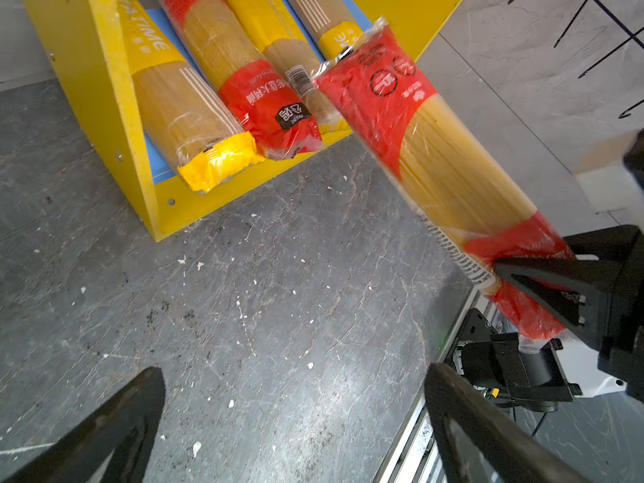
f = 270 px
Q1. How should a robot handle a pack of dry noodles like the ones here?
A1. Grip it gently but securely and avoid bending it, since the dry strands can snap.

Q2. For the spaghetti pack at [453, 179] and the spot at [222, 368], whose distance to the camera is larger? Use a full sentence.
A2. In terms of distance to the camera, between the spaghetti pack at [453, 179] and the spot at [222, 368] the larger belongs to the spot at [222, 368].

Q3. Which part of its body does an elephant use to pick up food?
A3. An elephant uses its trunk to pick up food.

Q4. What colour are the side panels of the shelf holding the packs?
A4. Yellow

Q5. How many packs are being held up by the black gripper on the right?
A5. Just one

